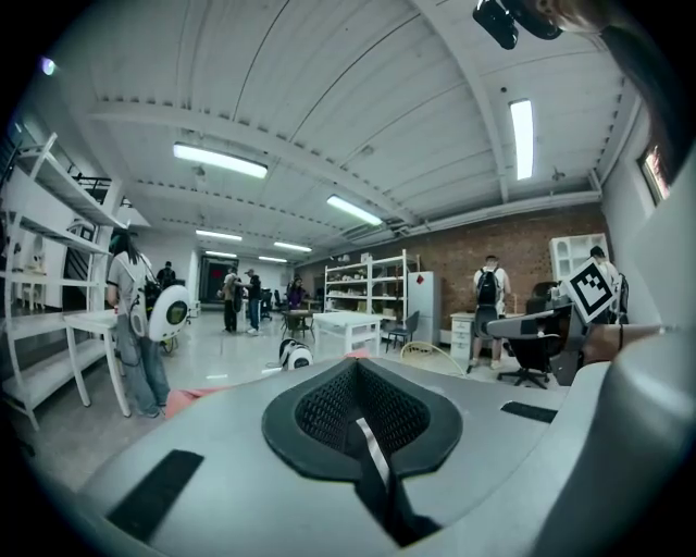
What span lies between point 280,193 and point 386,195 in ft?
6.657

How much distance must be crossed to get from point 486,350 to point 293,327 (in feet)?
12.452

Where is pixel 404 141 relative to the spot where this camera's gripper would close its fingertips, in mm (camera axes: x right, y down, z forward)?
(632, -1735, 1533)

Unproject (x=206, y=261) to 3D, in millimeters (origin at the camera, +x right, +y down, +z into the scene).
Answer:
(-5772, -644, 5249)

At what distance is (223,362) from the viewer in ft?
6.314

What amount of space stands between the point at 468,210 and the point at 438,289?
191.1cm

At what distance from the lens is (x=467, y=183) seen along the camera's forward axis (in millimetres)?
2201

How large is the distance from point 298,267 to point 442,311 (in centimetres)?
508.4

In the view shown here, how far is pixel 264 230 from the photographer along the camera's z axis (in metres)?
4.530

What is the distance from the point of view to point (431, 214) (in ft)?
11.311

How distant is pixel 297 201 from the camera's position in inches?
123.80

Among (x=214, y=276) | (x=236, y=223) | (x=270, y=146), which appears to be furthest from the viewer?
(x=214, y=276)

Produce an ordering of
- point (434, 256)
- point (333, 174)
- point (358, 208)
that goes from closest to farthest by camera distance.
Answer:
1. point (333, 174)
2. point (358, 208)
3. point (434, 256)

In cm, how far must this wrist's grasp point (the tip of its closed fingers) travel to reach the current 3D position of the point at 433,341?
330.1

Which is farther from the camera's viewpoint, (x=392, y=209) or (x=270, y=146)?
(x=392, y=209)

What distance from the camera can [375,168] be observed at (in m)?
2.175

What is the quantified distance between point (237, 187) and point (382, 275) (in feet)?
12.630

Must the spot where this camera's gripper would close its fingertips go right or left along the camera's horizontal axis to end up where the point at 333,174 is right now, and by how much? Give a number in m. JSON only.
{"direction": "left", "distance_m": 0.277}

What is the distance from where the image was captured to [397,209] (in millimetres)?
3114

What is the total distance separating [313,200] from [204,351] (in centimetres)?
346.9

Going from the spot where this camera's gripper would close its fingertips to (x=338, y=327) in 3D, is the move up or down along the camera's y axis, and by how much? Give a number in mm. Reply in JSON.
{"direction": "down", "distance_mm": 574}

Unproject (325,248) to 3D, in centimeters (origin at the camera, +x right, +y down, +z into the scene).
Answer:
(-95.7, -106.7, 588.1)

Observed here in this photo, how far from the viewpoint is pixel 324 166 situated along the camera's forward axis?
2027 millimetres

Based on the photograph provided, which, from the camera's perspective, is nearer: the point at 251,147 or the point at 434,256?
the point at 251,147

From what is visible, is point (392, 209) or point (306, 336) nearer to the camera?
point (392, 209)

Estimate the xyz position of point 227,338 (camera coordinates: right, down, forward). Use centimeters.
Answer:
(-265.9, 130.9, 292.0)

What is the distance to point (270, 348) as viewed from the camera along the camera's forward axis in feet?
9.057
